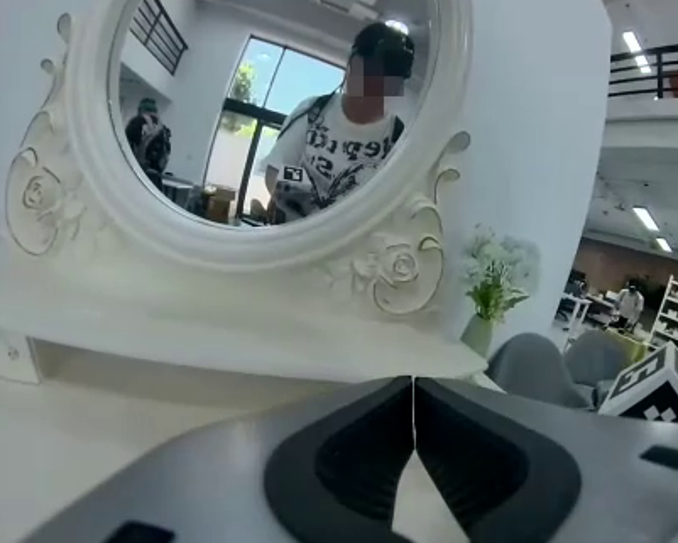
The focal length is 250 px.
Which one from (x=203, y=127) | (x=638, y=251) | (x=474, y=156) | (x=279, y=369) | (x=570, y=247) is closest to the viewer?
(x=279, y=369)

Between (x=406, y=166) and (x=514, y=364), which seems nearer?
(x=406, y=166)

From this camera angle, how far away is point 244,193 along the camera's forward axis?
0.333m

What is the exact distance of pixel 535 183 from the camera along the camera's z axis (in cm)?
43.2

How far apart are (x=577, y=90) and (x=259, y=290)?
87.7 cm

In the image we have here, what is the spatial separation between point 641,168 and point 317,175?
3.674 m

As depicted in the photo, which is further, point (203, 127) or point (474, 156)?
point (474, 156)

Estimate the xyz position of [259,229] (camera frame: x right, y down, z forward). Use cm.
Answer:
(-10.0, -5.1, 32.5)

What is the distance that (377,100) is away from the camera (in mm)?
318

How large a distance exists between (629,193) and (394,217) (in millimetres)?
4442

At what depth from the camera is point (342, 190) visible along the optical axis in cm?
33.6

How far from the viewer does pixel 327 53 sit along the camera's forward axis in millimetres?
294

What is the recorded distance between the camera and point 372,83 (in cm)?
31.0

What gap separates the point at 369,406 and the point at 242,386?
11.78 inches

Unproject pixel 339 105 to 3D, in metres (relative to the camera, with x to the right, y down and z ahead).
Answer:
(-0.010, -0.226, 0.317)

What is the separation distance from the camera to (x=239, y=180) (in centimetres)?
32.8

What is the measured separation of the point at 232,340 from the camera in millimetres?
290

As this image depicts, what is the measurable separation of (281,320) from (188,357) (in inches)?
5.21

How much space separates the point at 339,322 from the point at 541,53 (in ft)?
2.317

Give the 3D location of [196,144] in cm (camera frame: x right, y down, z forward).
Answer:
(-18.9, -15.5, 30.5)

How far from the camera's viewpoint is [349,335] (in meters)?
0.355

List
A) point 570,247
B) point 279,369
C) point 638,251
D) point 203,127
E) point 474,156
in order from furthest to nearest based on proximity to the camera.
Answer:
point 638,251 → point 570,247 → point 474,156 → point 203,127 → point 279,369

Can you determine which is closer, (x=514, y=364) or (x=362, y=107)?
(x=362, y=107)
